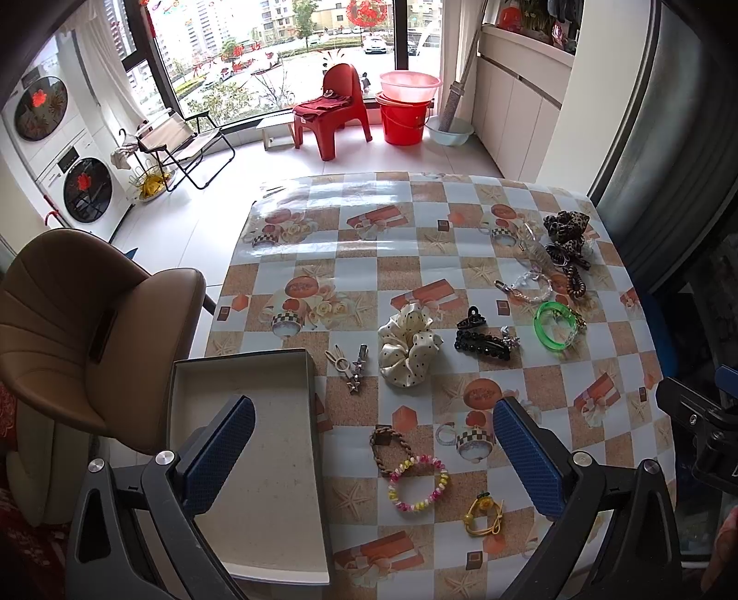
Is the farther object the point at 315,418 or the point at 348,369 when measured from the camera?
the point at 348,369

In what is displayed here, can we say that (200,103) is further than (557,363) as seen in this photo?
Yes

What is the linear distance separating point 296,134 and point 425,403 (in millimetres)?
1913

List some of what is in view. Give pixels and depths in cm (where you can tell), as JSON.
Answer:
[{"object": "brown padded chair", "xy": [79, 333]}, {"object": "shallow grey box", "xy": [286, 365], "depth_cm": 35.7}, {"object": "beaded bracelet", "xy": [419, 483]}, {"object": "green bangle", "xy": [556, 326]}, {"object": "brown braided band", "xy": [386, 450]}, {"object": "yellow hair tie", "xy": [482, 510]}]

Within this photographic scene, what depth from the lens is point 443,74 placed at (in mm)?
1301

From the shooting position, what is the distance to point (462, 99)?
140.9cm

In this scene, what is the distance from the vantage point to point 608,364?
33.8 centimetres

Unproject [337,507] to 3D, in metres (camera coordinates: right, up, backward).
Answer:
(-0.041, -0.228, -0.281)

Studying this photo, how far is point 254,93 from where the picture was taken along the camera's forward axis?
1.52m

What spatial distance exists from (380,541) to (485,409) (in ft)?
0.69

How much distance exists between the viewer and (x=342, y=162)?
1538 mm

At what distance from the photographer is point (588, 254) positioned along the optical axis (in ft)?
1.41

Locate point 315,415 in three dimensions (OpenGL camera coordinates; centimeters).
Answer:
(-7.0, -12.3, -32.9)

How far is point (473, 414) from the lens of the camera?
0.33 m

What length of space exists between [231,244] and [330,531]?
1.36 m

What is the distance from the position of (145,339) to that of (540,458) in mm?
773

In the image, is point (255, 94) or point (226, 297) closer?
point (226, 297)

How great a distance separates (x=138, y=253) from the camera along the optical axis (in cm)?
133.5
